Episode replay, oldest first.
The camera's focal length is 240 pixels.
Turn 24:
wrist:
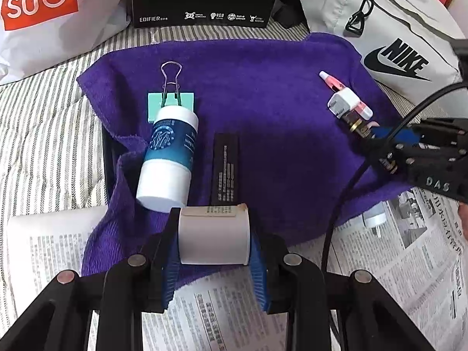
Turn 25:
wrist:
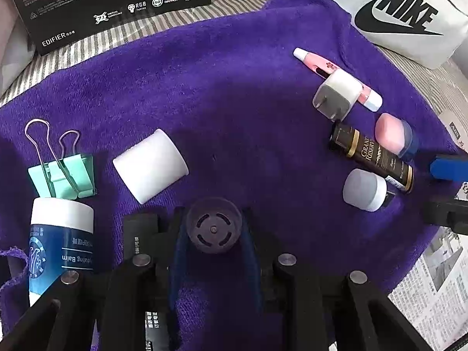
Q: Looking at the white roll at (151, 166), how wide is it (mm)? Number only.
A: 31
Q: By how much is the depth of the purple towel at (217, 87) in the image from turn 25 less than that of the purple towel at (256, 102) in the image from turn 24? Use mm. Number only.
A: 71
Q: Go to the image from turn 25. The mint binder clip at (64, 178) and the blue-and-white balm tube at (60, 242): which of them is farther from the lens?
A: mint binder clip
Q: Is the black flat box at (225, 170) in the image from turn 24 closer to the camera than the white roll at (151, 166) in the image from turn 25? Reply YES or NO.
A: NO
